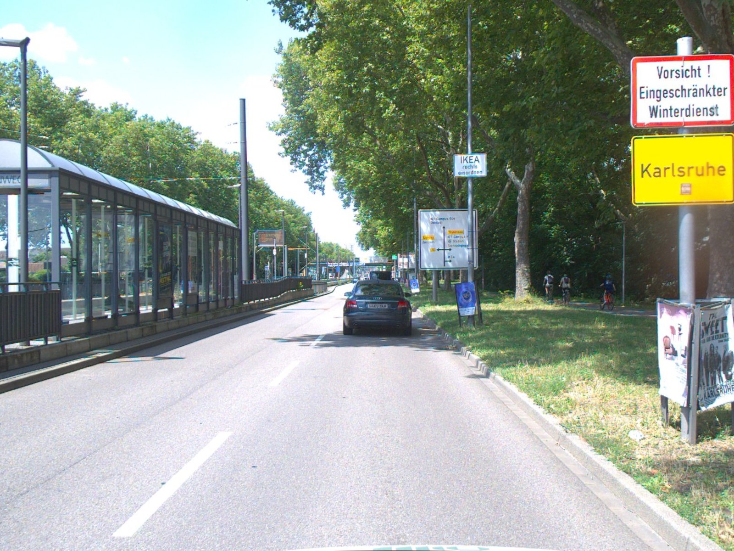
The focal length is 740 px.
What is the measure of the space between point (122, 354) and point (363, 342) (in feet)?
21.1

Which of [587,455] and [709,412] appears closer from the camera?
[587,455]

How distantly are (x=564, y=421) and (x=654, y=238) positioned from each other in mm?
35388

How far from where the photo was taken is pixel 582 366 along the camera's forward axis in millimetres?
11754

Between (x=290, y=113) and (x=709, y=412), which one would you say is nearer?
(x=709, y=412)

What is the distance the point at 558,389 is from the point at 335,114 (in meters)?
31.0

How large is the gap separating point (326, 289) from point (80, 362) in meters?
63.4

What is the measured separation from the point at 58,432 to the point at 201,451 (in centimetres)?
184

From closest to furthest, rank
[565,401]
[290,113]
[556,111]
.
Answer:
[565,401]
[556,111]
[290,113]

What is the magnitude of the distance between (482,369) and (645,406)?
4630 mm

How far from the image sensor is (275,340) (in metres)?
19.2

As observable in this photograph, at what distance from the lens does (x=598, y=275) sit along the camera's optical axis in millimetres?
61347

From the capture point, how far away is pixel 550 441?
729cm

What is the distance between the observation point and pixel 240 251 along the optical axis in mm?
29351

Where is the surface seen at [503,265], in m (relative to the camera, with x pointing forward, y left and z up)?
(77.34, -14.29, 1.00)

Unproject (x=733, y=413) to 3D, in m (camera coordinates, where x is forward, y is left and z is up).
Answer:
(7.77, -3.90, -1.39)

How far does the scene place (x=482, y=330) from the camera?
18.9m

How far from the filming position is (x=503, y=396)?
33.0ft

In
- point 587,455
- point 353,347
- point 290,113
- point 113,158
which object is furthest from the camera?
point 113,158

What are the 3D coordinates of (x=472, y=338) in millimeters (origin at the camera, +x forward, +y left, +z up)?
(17298, -2464, -1404)

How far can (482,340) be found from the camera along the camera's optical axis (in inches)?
649

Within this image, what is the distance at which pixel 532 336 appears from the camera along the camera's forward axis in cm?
1672

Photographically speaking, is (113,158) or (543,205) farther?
(113,158)
